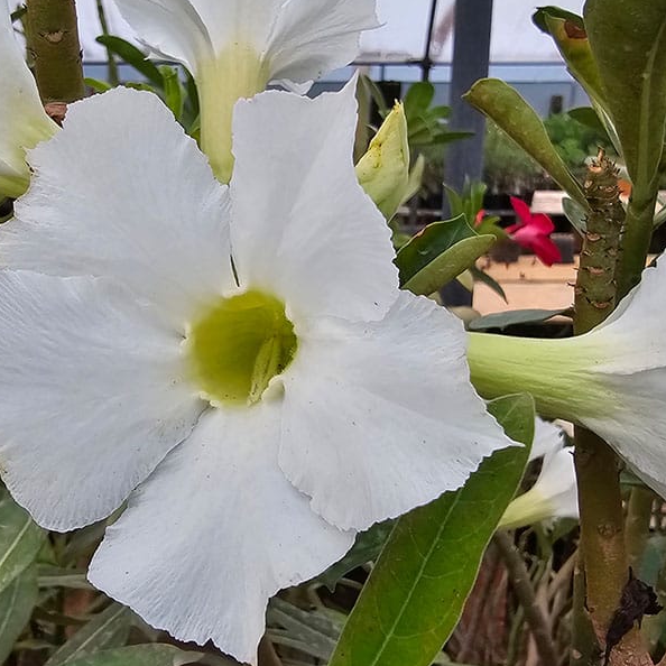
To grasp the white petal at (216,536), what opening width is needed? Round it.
3 centimeters
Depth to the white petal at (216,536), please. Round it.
17 centimeters
